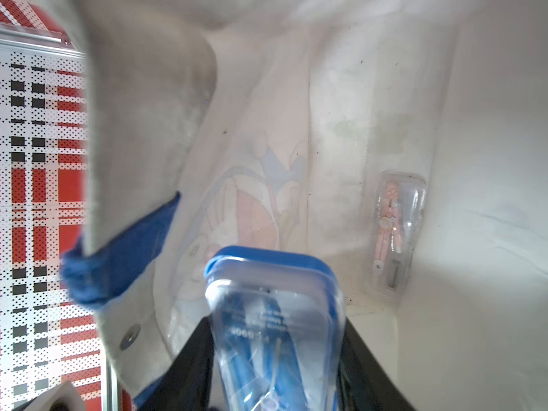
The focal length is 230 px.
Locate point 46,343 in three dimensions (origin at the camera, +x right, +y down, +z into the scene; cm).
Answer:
(-48.7, 27.6, 47.5)

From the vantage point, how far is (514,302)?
0.637 feet

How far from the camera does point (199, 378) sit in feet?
0.254

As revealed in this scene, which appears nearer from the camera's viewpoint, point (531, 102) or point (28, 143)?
point (531, 102)

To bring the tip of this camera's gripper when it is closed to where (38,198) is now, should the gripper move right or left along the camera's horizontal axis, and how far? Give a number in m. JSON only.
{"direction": "left", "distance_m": 0.505}

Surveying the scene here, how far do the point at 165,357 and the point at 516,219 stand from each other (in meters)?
0.265

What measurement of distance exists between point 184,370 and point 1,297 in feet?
2.180

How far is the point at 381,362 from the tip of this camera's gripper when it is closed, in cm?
26.8

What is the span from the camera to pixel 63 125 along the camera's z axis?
1.626 ft

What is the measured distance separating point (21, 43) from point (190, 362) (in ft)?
2.442

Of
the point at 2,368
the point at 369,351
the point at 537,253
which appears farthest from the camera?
the point at 2,368

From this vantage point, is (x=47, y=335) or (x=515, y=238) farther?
(x=47, y=335)

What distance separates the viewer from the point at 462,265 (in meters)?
0.228

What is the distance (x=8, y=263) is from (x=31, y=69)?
38.9 cm

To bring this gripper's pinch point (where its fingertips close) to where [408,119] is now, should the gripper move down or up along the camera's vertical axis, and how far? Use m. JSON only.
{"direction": "up", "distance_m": 0.143}

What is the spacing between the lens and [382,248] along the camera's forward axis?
30.6 cm

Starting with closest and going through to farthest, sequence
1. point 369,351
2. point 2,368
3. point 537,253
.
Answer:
point 369,351
point 537,253
point 2,368

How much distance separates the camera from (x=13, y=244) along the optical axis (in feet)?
1.501

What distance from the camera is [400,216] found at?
0.286m

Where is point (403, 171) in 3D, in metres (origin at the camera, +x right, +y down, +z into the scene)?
(0.154, -0.038, 0.281)

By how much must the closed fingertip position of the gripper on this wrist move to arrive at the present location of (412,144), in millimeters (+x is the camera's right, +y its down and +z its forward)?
(161, -115, 173)

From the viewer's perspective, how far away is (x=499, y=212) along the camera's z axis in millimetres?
201

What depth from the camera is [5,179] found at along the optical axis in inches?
17.93

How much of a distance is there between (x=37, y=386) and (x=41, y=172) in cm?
42.2

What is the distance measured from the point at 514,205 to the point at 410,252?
10.5cm

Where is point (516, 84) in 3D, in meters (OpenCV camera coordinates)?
(0.191, -0.089, 0.188)
